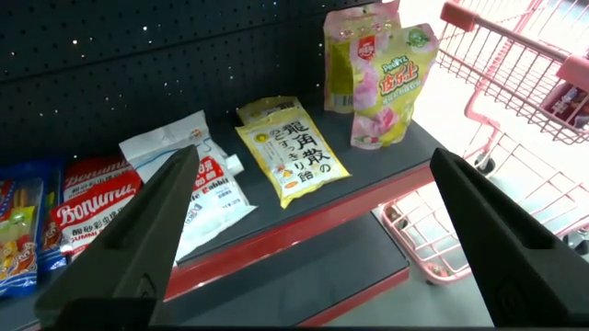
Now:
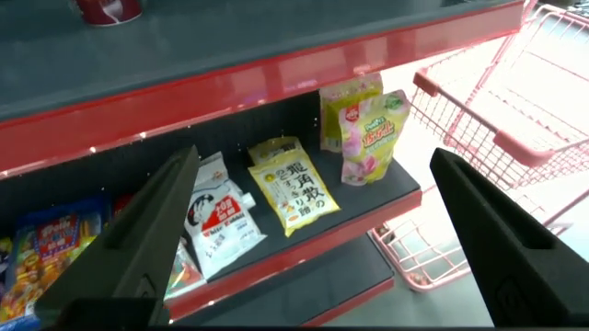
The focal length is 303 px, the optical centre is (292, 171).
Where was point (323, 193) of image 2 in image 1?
[328, 156]
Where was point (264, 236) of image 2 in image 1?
[253, 207]
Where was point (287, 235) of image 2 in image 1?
[283, 206]
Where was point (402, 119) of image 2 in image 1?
[428, 61]
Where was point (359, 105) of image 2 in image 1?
[375, 38]
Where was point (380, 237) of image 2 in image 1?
[392, 223]
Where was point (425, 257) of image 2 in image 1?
[444, 245]
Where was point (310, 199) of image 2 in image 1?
[313, 163]
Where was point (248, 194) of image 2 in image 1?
[235, 157]
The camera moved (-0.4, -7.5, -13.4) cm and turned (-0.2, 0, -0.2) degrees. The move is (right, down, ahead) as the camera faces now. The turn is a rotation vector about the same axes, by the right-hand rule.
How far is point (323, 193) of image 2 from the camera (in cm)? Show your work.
Match in image 1: (328, 156)
Lens distortion: small
With the camera's turn undone = (328, 156) rotated by (0.2, 0, 0.2) degrees = (328, 155)
Parallax in y = 155 - 193 = -38 px
Pixels from centre = 155 - 171 = -16 px
Depth = (focal length * move down - pixels from centre * move ahead) / parallax = (303 * (-7.5) - (-16) * (-13.4)) / (-38) = (-2272.5 - 214.4) / (-38) = -2486.9 / (-38) = 65.4 cm
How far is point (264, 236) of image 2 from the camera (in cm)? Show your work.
Match in image 1: (253, 207)
Lens distortion: small
With the camera's turn undone = (253, 207) rotated by (0.2, 0, 0.2) degrees = (253, 206)
Parallax in y = 206 - 236 = -30 px
Pixels from centre = 206 - 171 = 35 px
Depth = (focal length * move down - pixels from centre * move ahead) / parallax = (303 * (-7.5) - 35 * (-13.4)) / (-30) = (-2272.5 - (-469)) / (-30) = -1803.5 / (-30) = 60.1 cm
